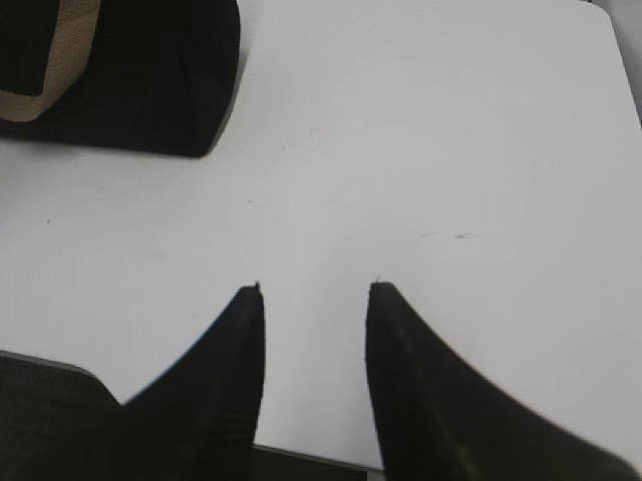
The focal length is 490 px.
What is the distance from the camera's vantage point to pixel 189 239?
37.1 cm

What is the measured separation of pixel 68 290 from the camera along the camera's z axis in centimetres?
34.3

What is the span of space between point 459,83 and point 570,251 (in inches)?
7.86

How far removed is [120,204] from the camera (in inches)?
15.18

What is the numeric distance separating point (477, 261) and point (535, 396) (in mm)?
102

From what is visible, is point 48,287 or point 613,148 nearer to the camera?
point 48,287

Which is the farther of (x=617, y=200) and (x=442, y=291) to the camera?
(x=617, y=200)

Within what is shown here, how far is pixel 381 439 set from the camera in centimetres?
10.7

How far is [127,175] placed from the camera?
0.402 m

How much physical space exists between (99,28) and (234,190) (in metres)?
0.147

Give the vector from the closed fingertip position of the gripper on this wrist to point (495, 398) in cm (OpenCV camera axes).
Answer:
(2.7, 0.1, -4.7)

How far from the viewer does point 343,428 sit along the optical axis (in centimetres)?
30.4

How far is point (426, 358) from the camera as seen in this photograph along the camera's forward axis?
8.5 centimetres

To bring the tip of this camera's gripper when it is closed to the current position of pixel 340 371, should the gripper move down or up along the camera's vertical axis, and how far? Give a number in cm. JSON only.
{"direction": "down", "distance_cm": 7.2}

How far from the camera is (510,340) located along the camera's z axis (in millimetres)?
343

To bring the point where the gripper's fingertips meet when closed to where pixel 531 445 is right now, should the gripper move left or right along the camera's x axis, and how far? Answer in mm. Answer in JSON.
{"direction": "right", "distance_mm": 27}

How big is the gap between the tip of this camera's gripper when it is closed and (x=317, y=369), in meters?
0.214

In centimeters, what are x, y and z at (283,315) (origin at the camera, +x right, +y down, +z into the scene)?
(-2.8, 6.5, 34.2)

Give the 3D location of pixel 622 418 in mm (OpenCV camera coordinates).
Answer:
(192, 126, 318)

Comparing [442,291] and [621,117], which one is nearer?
[442,291]

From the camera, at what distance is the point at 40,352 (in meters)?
0.318

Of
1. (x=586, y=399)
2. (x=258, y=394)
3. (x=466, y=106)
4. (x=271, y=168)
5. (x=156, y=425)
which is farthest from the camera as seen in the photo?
(x=466, y=106)

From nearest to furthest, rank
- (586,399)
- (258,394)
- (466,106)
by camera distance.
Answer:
(258,394)
(586,399)
(466,106)

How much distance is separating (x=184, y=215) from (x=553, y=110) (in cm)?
35.8

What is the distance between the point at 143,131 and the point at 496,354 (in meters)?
0.312

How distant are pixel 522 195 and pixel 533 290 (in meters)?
0.089

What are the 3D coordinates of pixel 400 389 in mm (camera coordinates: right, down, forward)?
(14, 29, 87)
